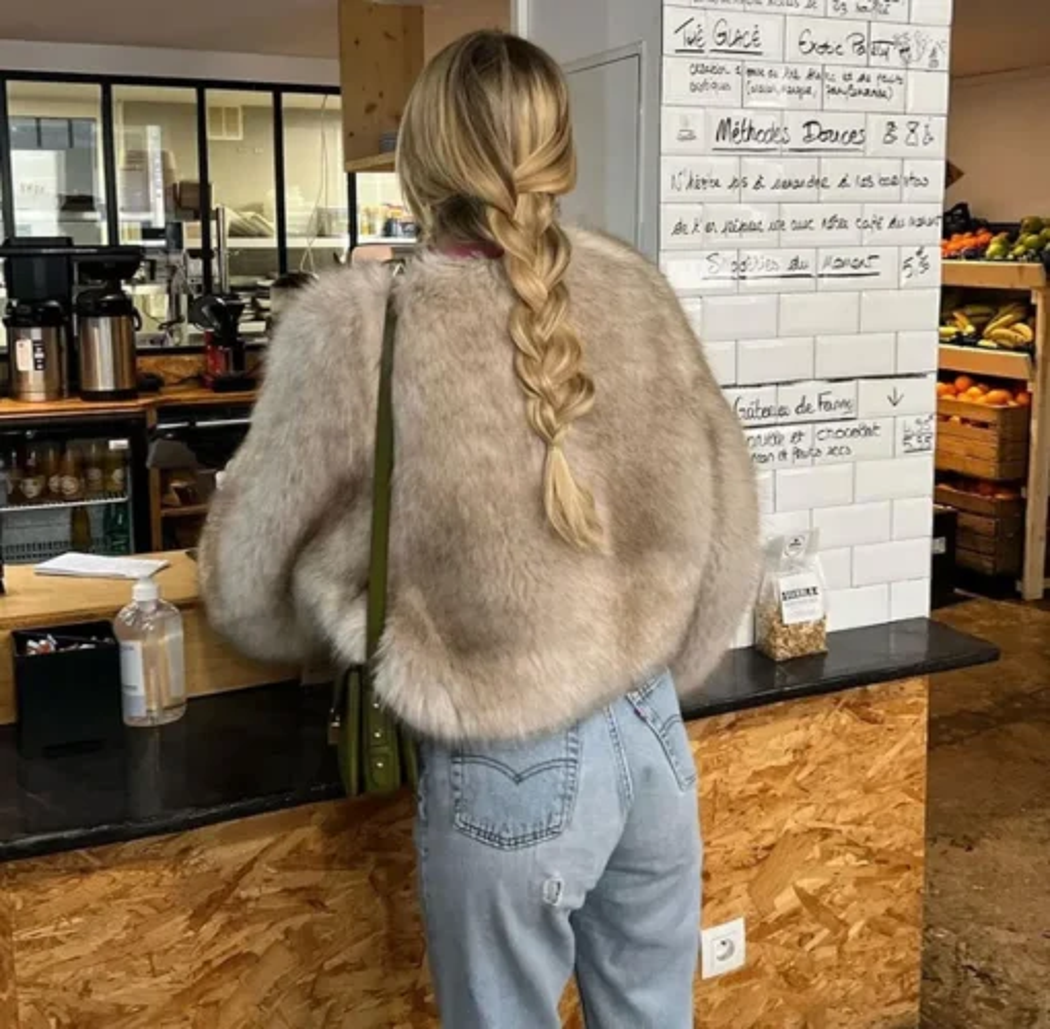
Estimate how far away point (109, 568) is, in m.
2.363
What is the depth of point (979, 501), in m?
5.996
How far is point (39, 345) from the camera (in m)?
4.984
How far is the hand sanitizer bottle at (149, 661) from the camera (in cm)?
210.4
